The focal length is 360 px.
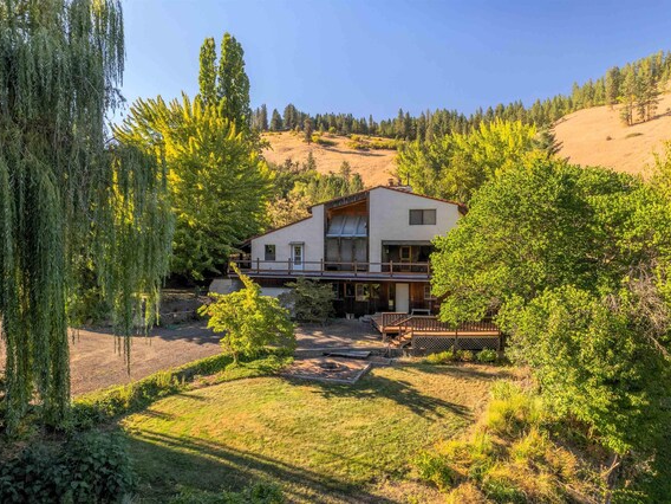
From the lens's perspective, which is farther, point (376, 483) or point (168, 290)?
point (168, 290)

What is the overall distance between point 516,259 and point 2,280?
14.4m

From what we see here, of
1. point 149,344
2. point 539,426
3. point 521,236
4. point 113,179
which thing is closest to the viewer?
point 113,179

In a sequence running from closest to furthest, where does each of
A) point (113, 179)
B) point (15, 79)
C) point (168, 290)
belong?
point (15, 79)
point (113, 179)
point (168, 290)

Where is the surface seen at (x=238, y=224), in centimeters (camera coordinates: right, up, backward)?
(-719, 206, -2702)

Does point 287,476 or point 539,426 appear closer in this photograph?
point 287,476

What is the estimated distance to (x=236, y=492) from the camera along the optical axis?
756cm

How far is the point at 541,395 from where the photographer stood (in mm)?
10864

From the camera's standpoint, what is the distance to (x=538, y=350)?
10076 millimetres

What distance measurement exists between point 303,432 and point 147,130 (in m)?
19.1

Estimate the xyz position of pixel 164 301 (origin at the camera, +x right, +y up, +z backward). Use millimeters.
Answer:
(-11088, -3207, -23940)

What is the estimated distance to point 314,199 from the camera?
52183 millimetres

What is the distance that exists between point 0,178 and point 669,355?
47.3 feet

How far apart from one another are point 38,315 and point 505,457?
10925 millimetres

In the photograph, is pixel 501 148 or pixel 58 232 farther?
pixel 501 148

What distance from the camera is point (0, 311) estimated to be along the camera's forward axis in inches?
232

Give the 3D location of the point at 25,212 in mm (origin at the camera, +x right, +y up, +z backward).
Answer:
(-4880, 623, -5888)

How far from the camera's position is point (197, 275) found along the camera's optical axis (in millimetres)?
24862

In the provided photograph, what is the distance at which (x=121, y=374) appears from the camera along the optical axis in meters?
13.7

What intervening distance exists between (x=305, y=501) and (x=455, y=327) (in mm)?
10223

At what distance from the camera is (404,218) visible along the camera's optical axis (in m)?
23.6

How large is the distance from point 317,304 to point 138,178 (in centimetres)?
1573

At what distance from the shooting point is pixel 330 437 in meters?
9.83
